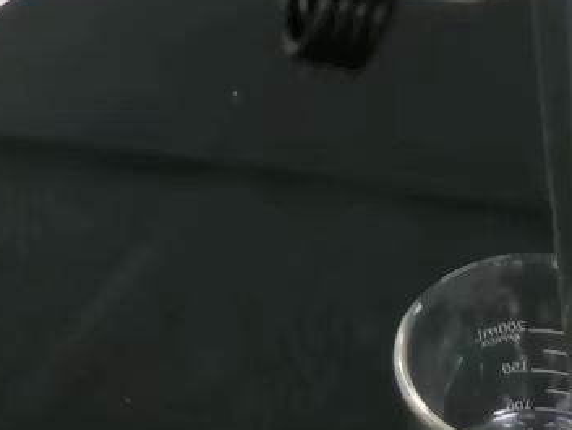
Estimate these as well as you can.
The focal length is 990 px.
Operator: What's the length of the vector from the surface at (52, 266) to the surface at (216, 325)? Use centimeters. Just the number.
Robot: 9.5
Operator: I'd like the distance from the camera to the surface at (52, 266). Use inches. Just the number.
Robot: 18.3
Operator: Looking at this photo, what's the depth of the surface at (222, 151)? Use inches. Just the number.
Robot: 20.1
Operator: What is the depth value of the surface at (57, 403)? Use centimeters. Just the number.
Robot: 39.7
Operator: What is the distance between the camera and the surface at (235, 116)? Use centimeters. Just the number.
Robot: 53.6
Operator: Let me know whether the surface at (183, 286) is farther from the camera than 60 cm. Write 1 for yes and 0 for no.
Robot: 0
